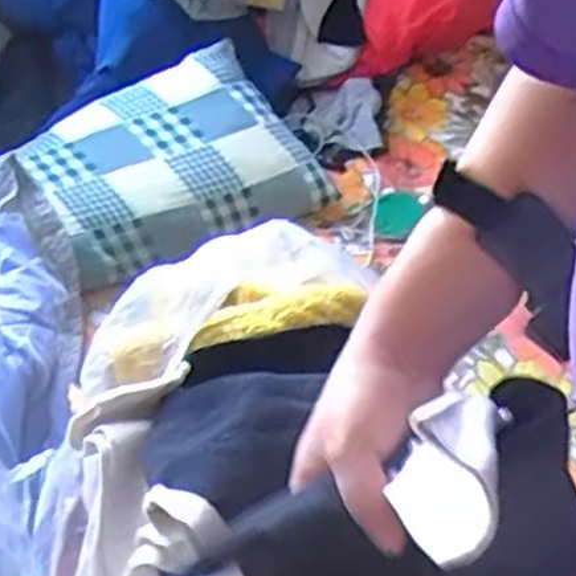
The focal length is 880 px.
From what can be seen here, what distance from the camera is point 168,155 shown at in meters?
1.159

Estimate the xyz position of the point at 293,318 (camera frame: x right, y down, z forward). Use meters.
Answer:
(0.003, 0.022, 0.645)

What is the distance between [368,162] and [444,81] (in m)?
0.188

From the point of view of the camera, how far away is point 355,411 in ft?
1.435

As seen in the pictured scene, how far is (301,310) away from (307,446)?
19.3 centimetres

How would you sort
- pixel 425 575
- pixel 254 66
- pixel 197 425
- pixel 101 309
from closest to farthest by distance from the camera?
pixel 425 575
pixel 197 425
pixel 101 309
pixel 254 66

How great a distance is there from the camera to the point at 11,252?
939 mm

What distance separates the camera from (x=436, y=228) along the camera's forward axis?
18.26 inches

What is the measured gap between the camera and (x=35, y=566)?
2.086 ft

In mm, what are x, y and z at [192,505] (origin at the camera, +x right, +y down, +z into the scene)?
(-52, 117, 477)

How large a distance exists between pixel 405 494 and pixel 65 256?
0.773 meters

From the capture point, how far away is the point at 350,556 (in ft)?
1.376

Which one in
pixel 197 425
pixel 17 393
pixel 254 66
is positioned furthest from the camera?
pixel 254 66

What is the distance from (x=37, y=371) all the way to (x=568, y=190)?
53.7cm

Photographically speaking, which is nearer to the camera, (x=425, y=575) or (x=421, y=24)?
(x=425, y=575)

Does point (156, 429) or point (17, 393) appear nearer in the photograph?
point (156, 429)

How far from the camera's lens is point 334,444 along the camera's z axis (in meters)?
0.438

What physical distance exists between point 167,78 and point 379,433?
87.3cm

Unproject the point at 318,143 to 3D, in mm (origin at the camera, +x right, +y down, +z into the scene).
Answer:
(44, -214, 1312)

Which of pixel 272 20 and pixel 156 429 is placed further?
pixel 272 20

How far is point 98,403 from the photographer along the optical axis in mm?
549

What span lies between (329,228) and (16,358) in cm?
51.3

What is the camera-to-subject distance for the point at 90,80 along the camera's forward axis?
4.017ft
